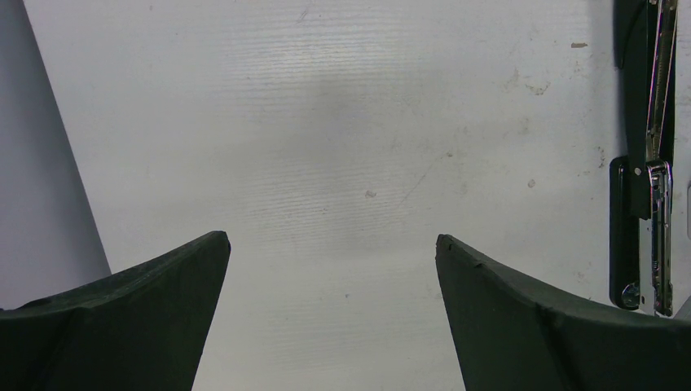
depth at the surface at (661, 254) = 11 in
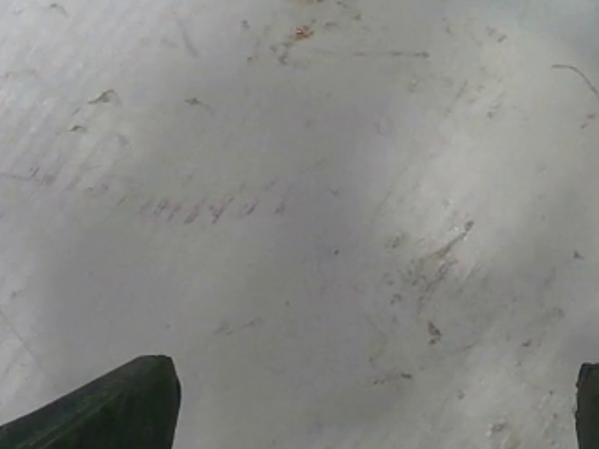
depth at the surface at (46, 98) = 6 in
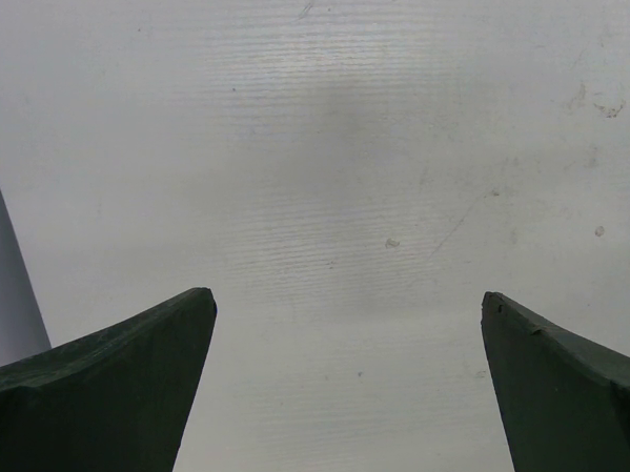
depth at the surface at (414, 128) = 10 in
